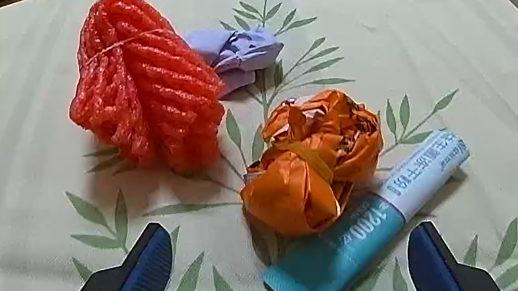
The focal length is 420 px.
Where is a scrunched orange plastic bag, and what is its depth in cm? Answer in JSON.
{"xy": [325, 144], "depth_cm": 13.3}
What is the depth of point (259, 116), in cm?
19.2
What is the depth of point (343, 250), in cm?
13.6
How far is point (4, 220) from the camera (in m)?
0.151
